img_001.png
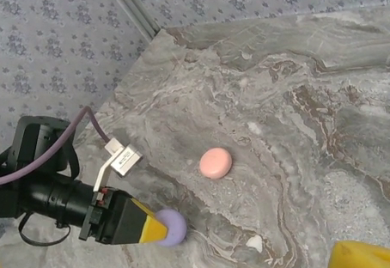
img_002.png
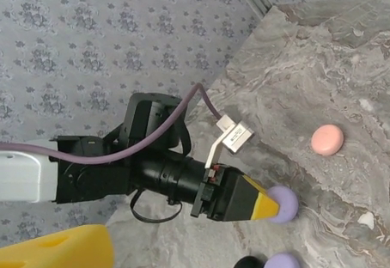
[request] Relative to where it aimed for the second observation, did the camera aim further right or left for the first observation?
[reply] right
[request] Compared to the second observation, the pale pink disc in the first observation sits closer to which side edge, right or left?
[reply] left
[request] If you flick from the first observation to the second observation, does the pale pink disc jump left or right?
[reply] right
